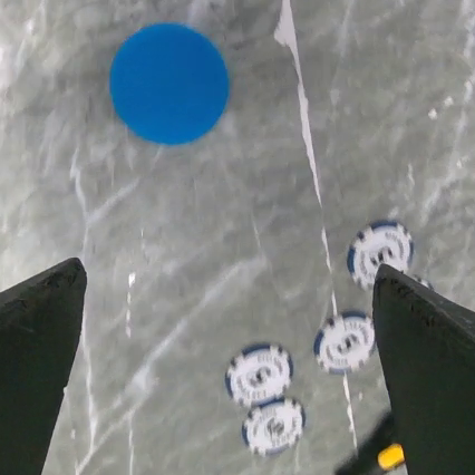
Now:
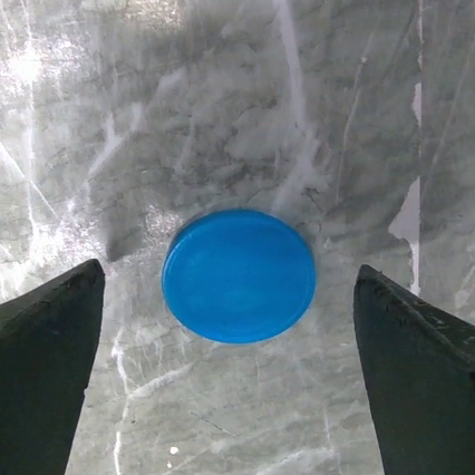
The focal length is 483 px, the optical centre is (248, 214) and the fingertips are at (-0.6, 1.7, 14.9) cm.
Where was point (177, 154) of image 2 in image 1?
out of view
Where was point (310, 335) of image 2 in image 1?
[231, 139]
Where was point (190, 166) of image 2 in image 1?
out of view
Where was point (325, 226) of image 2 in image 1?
[228, 36]
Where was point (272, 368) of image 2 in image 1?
[205, 176]
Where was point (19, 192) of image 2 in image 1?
out of view
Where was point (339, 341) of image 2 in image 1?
[254, 143]
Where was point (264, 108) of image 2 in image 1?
out of view
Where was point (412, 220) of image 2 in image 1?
[288, 28]
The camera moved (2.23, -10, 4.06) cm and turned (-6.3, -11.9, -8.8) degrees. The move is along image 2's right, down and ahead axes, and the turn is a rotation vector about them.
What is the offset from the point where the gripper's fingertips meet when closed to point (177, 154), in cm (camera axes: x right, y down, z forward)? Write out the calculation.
Match in image 1: out of view, so can't triangulate
Depth ≈ 14.1 cm
Right of the camera = (x - centre x) × depth / focal length = (177 - 248) × 14.1 / 483 = -2.1 cm
Down from the camera = (y - centre y) × depth / focal length = (154 - 214) × 14.1 / 483 = -1.8 cm
From the fingertips = (right, down, depth) - fingertips = (-2.1, -1.8, 14.1) - (-0.6, 1.7, 14.9) = (-1.5, -3.5, -0.8) cm
Between the fingers? no
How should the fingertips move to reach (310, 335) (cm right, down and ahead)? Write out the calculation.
Match in image 1: (231, 139)
Lens distortion: small
With the camera's turn undone = (231, 139) rotated by (6.3, 11.9, 8.8) degrees = (349, 88)
Parallax in y = 88 - 335 = -247 px
Pixels from centre = 88 - 214 = -126 px
Depth = (focal length × move down - pixels from centre × move ahead) / parallax = (483 × (-10) - (-126) × 4.06) / (-247) = (-4830 - (-511.56)) / (-247) = -4318.44 / (-247) = 17.5 cm
Right of the camera = (x - centre x) × depth / focal length = (310 - 248) × 17.5 / 483 = 2.2 cm
Down from the camera = (y - centre y) × depth / focal length = (335 - 214) × 17.5 / 483 = 4.4 cm
From the fingertips = (right, down, depth) - fingertips = (2.2, 4.4, 17.5) - (-0.6, 1.7, 14.9) = (2.8, 2.7, 2.6) cm
Between the fingers? no
